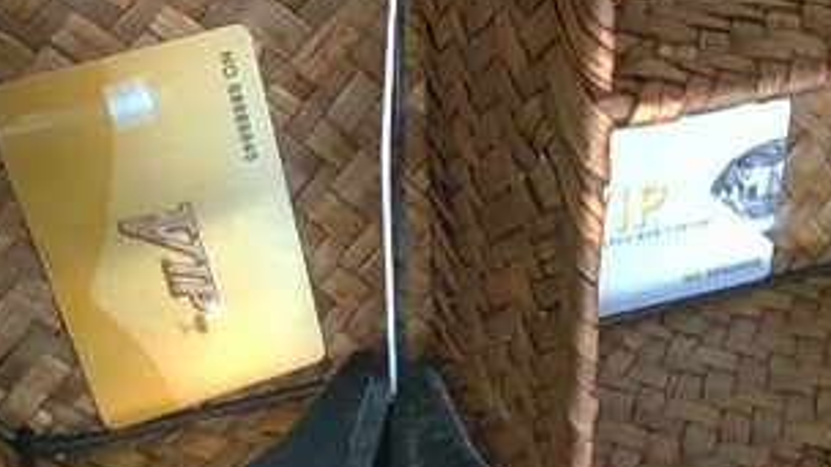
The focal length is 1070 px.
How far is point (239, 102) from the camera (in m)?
0.23
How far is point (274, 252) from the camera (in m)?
0.25
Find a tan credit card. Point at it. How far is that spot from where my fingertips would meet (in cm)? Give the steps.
Where the fingertips would meet: at (384, 394), depth: about 14.9 cm
Tan credit card: at (140, 151), depth: about 22.3 cm
Forward = object depth - fingertip depth = 22.3 - 14.9 = 7.4 cm
Right of the fingertips: about -5.4 cm
Down from the fingertips: about -4.1 cm
Straight-line distance = sqrt(forward^2 + right^2 + down^2) = sqrt(7.4^2 + (-5.4)^2 + (-4.1)^2) = 10.0 cm
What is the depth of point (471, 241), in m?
0.23
